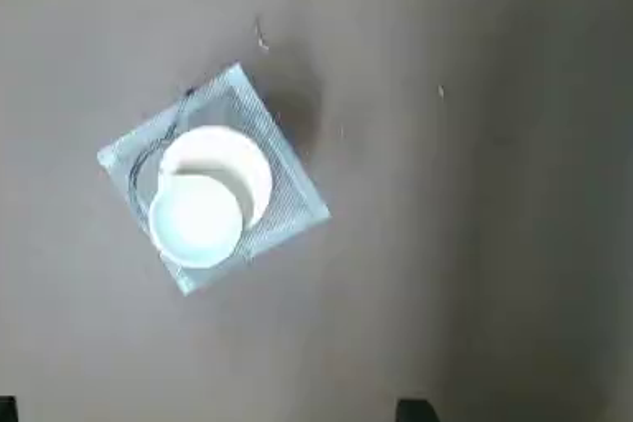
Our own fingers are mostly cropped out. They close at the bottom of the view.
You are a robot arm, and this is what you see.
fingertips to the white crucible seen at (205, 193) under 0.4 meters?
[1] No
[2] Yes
2

